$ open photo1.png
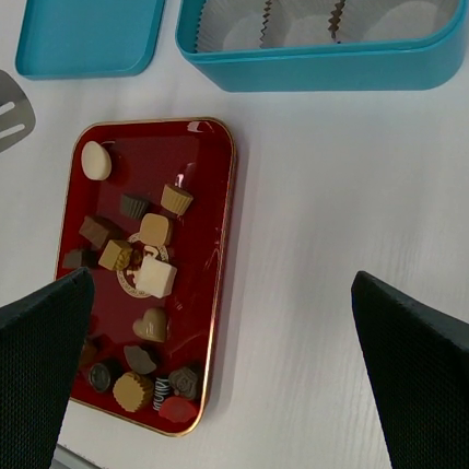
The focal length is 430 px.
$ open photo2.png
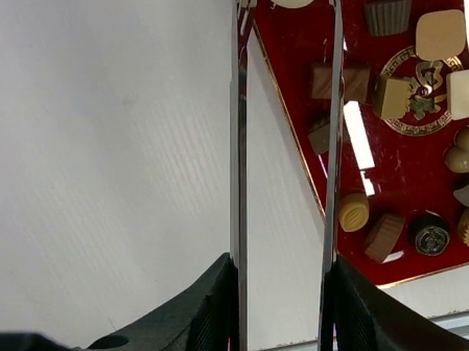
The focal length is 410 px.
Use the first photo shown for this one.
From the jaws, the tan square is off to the left as seen in the photo.
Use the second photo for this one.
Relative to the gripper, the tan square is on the right.
